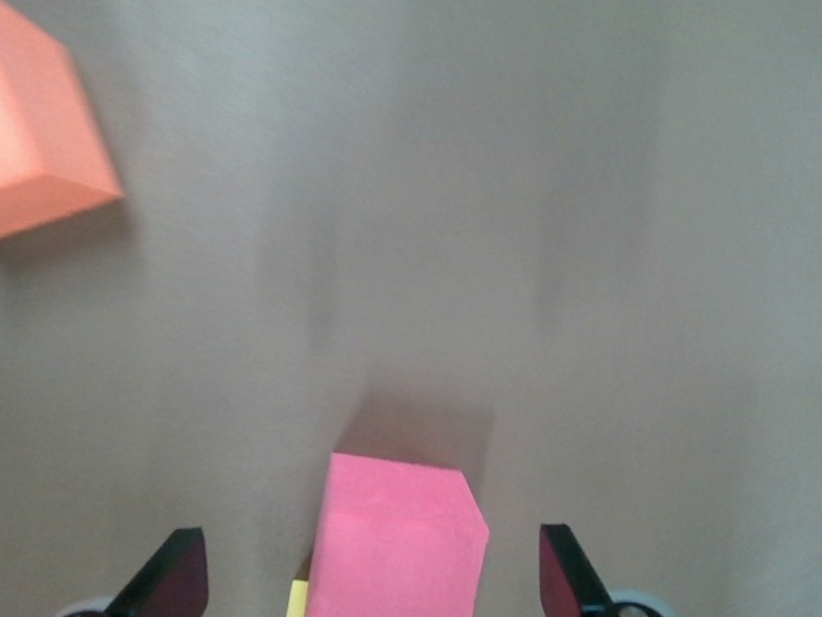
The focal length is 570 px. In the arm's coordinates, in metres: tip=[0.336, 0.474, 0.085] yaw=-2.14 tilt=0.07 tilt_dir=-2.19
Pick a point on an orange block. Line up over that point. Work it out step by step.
Orange block: at (24, 163)
Where the gripper would land: (372, 492)
Gap right in the picture ≈ -0.105 m
Gap up in the picture ≈ 0.111 m
Picture right, in the arm's axes = (cos(yaw), sin(yaw)) = (cos(-2.14), sin(-2.14)) = (-0.539, -0.842)
Picture up, in the arm's axes = (-sin(yaw), cos(yaw)) = (0.842, -0.539)
Move = gap right × picture right + gap up × picture up = -0.105 × (-0.539, -0.842) + 0.111 × (0.842, -0.539) = (0.150, 0.029) m
Goal = tip + move = (0.336, 0.474) + (0.150, 0.029) = (0.486, 0.503) m
Distance to move = √(0.150² + 0.029²) = 0.153 m
Lined up before the move (within 0.02 m)? 0.153 ≥ 0.02, so no
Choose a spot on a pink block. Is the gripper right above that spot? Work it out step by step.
Pink block: at (401, 538)
Where the gripper would land: (372, 492)
Gap right in the picture ≈ 0.010 m
Gap up in the picture ≈ -0.012 m
Picture right, in the arm's axes = (cos(yaw), sin(yaw)) = (cos(-2.14), sin(-2.14)) = (-0.539, -0.842)
Picture up, in the arm's axes = (-sin(yaw), cos(yaw)) = (0.842, -0.539)
Move = gap right × picture right + gap up × picture up = 0.010 × (-0.539, -0.842) + (-0.012) × (0.842, -0.539) = (-0.015, -0.002) m
Goal = tip + move = (0.336, 0.474) + (-0.015, -0.002) = (0.321, 0.472) m
Distance to move = √((-0.015)² + (-0.002)²) = 0.015 m
Lined up (within 0.02 m)? 0.015 < 0.02, so yes
